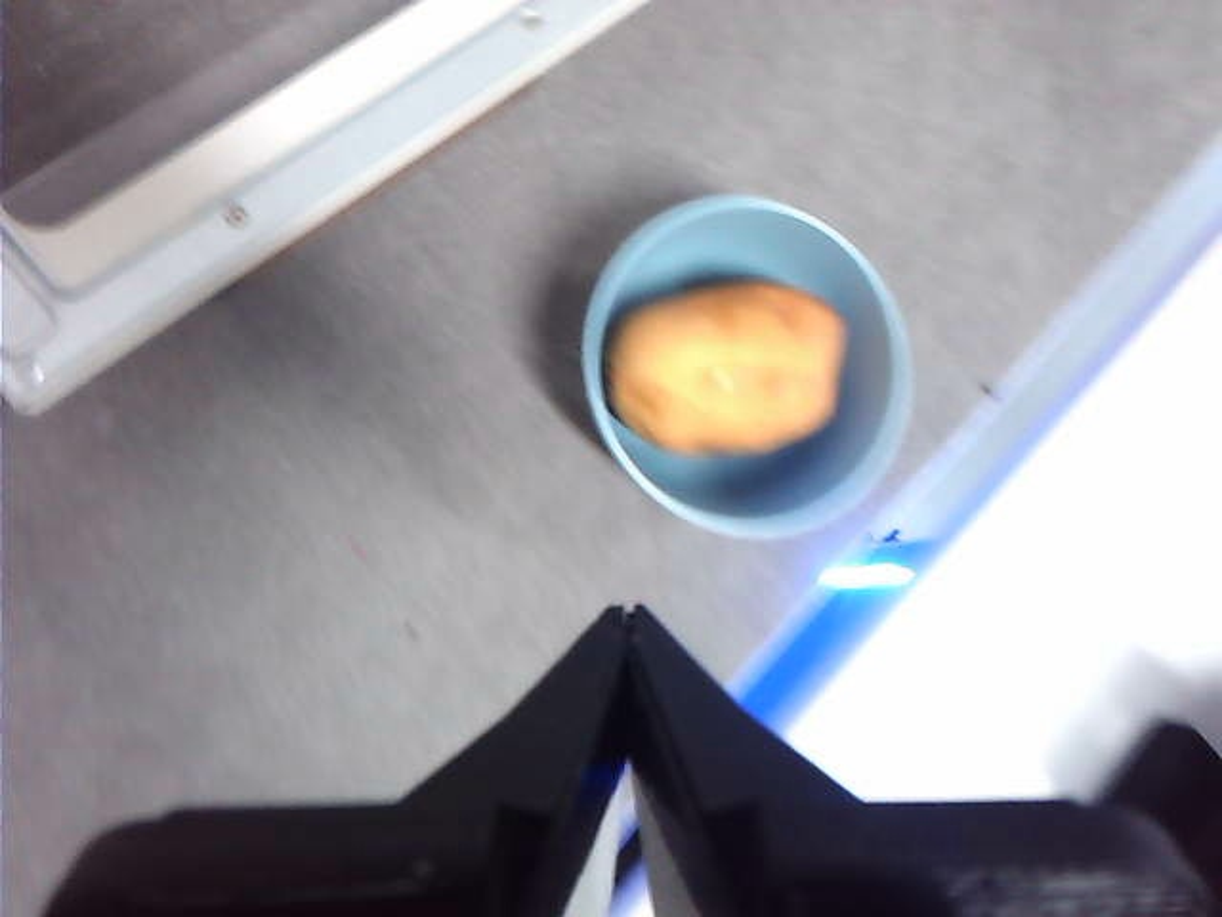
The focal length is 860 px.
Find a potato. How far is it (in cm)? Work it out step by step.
Pixel: (726, 367)
Edges: (608, 367), (841, 367)
Span in the image = 841 - 608 = 233 px
Physical span ≈ 8.7 cm
Distance = focal length · physical span / span in the image = 860 · 8.7 / 233 = 32.1 cm
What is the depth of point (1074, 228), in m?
0.411
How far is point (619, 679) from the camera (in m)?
0.108
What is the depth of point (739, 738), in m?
0.089
